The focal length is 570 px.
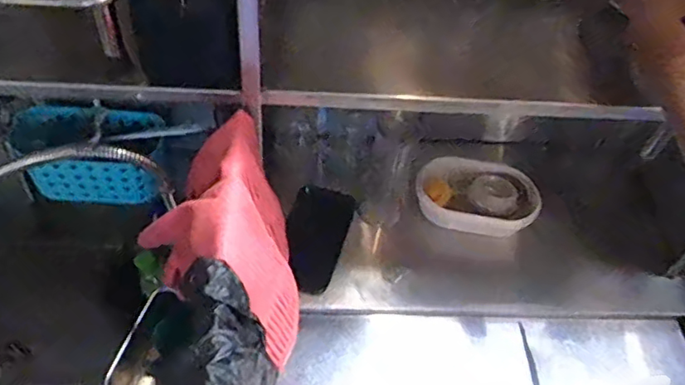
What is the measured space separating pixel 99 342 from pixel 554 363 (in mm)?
851

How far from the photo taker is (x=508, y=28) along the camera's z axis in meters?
0.685

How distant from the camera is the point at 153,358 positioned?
0.691 meters

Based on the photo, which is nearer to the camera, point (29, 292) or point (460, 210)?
point (460, 210)

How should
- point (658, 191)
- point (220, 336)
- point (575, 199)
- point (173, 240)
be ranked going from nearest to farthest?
1. point (220, 336)
2. point (173, 240)
3. point (658, 191)
4. point (575, 199)

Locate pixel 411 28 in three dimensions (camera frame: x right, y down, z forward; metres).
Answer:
(0.083, -0.196, 0.690)

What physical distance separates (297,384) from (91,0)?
1.560 feet

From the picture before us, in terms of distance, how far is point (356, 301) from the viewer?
0.770 m

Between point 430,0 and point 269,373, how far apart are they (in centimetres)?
47.4

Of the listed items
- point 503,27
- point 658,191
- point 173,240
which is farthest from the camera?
point 658,191

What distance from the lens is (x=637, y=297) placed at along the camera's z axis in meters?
0.886

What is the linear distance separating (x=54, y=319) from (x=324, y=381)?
67.9 centimetres

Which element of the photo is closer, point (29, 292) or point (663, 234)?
point (663, 234)

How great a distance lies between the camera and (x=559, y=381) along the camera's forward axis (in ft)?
2.704

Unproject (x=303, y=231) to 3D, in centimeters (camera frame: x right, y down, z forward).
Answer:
(-5.6, 5.6, 83.4)

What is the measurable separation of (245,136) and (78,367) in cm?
82.9

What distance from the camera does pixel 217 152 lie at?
0.529 metres

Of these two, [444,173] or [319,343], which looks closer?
[319,343]

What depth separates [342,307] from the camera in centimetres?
76.0

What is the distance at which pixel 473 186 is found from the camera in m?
0.855

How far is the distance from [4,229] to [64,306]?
0.185 m

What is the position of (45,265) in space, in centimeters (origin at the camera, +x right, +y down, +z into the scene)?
(-57.3, 14.2, 110.8)

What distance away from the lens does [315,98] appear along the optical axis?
539 mm
